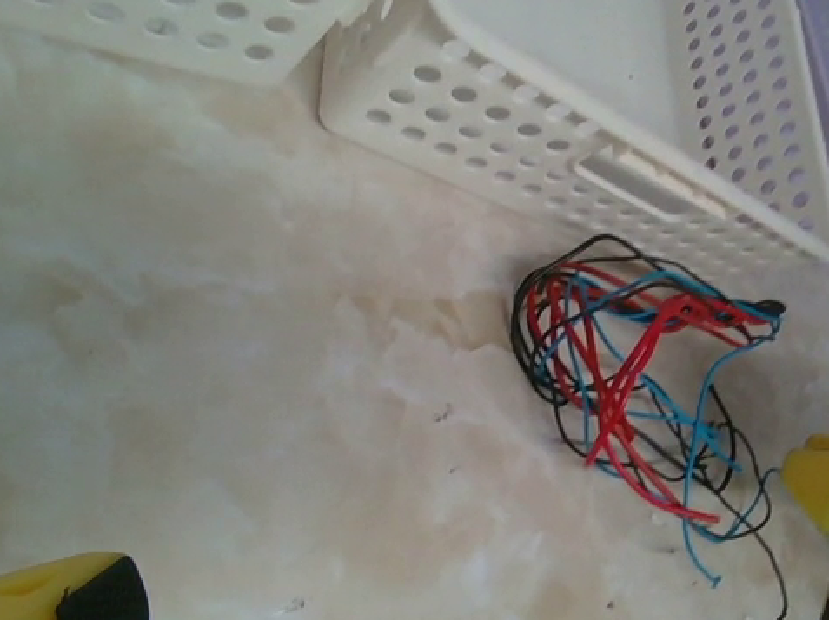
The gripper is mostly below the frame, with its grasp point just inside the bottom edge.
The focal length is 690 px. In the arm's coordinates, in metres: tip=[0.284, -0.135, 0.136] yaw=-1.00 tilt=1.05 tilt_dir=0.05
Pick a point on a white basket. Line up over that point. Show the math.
White basket: at (598, 75)
Where the gripper would land: (178, 606)
Error right in the picture ≈ 0.177 m
Error up in the picture ≈ 0.281 m
Picture right, in the arm's axes = (cos(yaw), sin(yaw)) = (cos(-1.00), sin(-1.00)) = (0.540, -0.841)
Picture up, in the arm's axes = (-sin(yaw), cos(yaw)) = (0.841, 0.540)
Move = error right * picture right + error up * picture up = 0.177 * (0.540, -0.841) + 0.281 * (0.841, 0.540) = (0.332, 0.003) m
Goal = tip + move = (0.284, -0.135) + (0.332, 0.003) = (0.616, -0.132) m
Distance to move = sqrt(0.332^2 + 0.003^2) = 0.332 m
Already lined up (within 0.02 m)? 0.332 >= 0.02, so no
